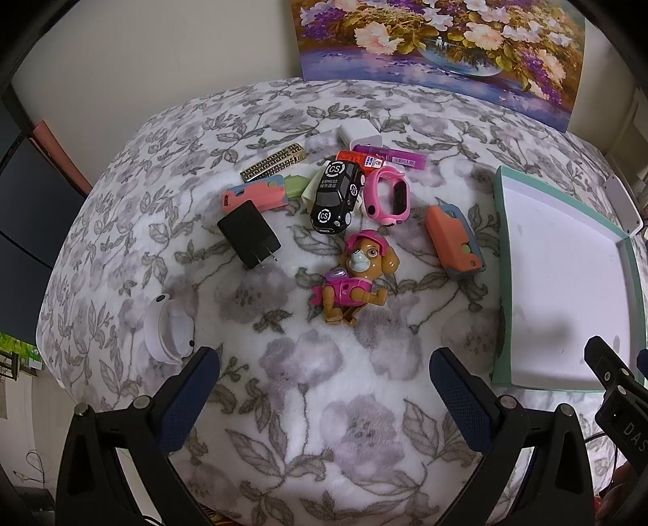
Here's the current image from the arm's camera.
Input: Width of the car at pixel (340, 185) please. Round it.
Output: ~3 centimeters
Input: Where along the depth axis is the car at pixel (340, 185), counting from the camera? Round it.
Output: ~19 centimeters
